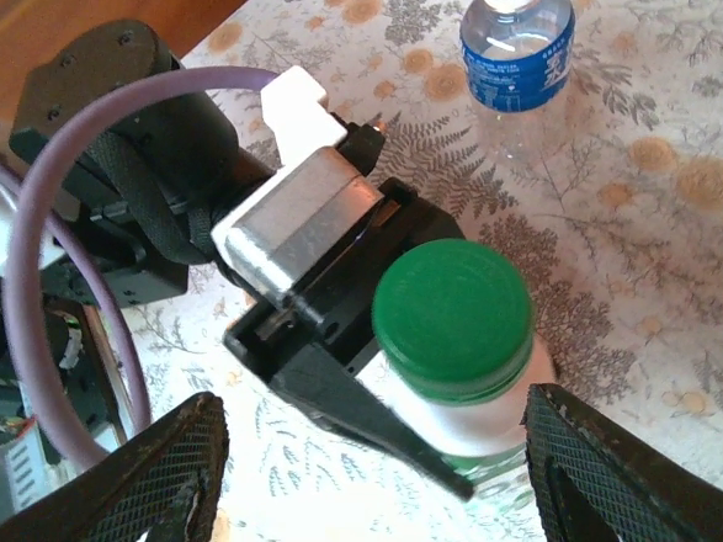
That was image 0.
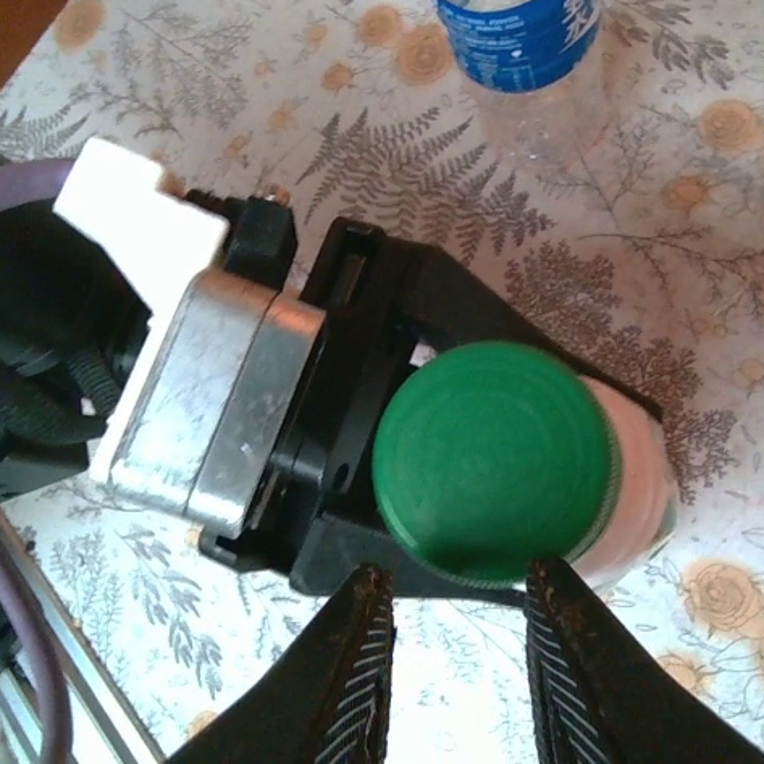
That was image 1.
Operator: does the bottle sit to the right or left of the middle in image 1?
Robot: right
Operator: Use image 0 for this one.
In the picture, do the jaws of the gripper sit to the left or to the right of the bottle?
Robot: left
